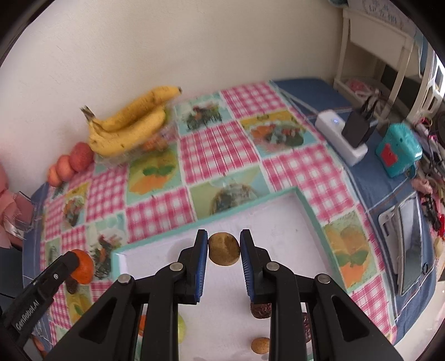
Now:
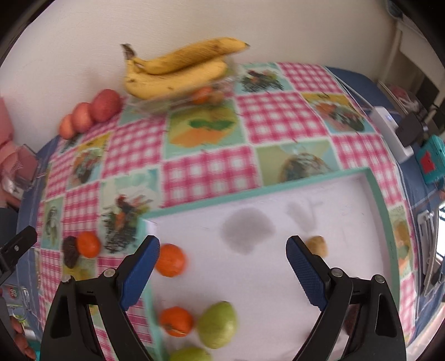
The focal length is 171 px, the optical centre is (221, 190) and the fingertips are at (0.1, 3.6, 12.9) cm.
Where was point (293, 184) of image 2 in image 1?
[222, 214]
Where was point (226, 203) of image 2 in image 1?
[170, 236]
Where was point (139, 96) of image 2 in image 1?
[102, 154]
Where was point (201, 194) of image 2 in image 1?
[153, 231]
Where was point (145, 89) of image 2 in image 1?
[105, 148]
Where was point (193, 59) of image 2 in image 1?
[137, 114]
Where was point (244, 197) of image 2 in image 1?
[183, 230]
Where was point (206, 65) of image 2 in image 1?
[147, 119]
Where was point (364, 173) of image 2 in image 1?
[294, 192]
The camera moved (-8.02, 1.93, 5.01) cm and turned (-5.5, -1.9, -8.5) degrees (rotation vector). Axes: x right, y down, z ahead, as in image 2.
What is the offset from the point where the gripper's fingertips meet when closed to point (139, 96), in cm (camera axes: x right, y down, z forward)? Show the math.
Match in image 1: (102, 154)
Lens distortion: too large to triangulate
Depth by eye ≈ 21.2 cm
Right of the camera ≈ -12.7 cm
Down from the camera ≈ -14.7 cm
Offset = (right, down, depth) − fingertips = (-12.7, -14.7, 21.2) − (0.1, 3.6, 12.9) = (-12.8, -18.3, 8.3) cm
Between the fingers? no
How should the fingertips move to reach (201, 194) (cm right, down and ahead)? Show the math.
Match in image 1: (153, 231)
Lens distortion: too large to triangulate
Depth by eye ≈ 20.5 cm
Right of the camera = (x − centre x) × depth / focal length = (201 − 221) × 20.5 / 171 = -2.4 cm
Down from the camera = (y − centre y) × depth / focal length = (194 − 190) × 20.5 / 171 = 0.5 cm
Offset = (right, down, depth) − fingertips = (-2.4, 0.5, 20.5) − (0.1, 3.6, 12.9) = (-2.5, -3.1, 7.6) cm
Between the fingers? no
